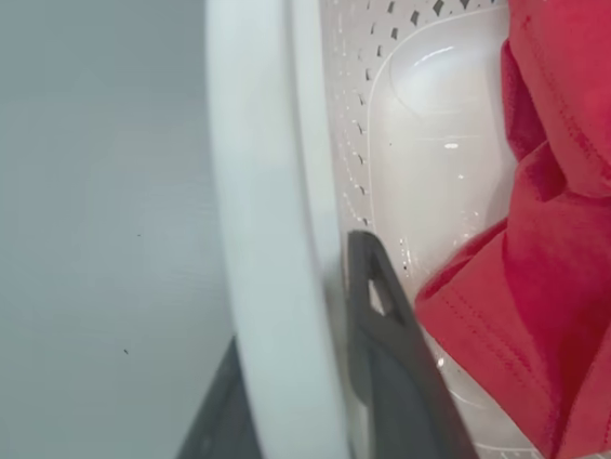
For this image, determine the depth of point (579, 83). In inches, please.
4.9
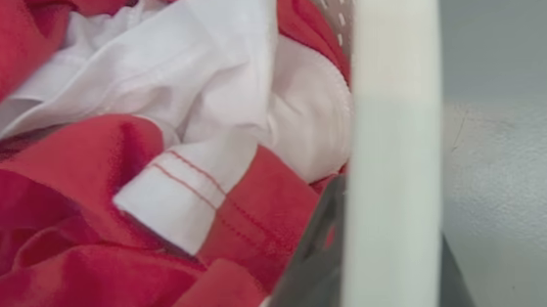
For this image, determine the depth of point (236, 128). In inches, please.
6.9
